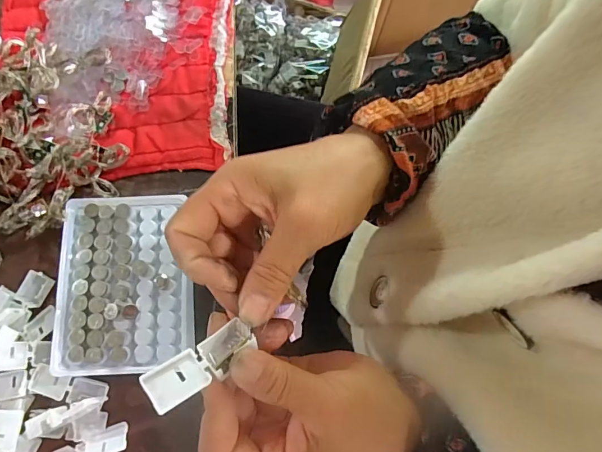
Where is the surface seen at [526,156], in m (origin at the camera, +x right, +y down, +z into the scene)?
(0.110, -0.034, 0.221)

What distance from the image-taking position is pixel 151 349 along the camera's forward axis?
0.960ft

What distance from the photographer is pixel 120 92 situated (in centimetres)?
37.4

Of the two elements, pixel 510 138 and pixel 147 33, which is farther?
pixel 147 33

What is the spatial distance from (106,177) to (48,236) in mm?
70

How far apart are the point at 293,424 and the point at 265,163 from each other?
0.134 metres

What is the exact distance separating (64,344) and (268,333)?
17.1cm

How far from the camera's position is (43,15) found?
0.387 m

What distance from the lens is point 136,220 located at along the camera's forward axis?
0.319 metres

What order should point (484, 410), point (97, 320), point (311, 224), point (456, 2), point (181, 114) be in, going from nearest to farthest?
1. point (311, 224)
2. point (484, 410)
3. point (97, 320)
4. point (181, 114)
5. point (456, 2)

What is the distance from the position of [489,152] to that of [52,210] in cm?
29.0

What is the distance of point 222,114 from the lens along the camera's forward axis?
0.374 metres

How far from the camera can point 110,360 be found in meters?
0.288

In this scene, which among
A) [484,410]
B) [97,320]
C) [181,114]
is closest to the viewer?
[484,410]

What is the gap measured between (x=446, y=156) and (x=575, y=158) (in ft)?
0.221

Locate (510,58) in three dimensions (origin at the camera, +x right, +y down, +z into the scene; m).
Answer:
(0.137, -0.111, 0.296)

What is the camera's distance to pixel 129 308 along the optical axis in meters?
0.292

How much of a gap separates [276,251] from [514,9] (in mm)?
237

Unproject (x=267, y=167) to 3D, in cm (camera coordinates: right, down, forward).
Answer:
(-1.8, -3.0, 21.7)

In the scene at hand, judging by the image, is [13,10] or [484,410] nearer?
[484,410]

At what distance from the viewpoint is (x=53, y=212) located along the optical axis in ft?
0.977

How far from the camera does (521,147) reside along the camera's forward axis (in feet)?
0.736

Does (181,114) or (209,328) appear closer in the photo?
(209,328)
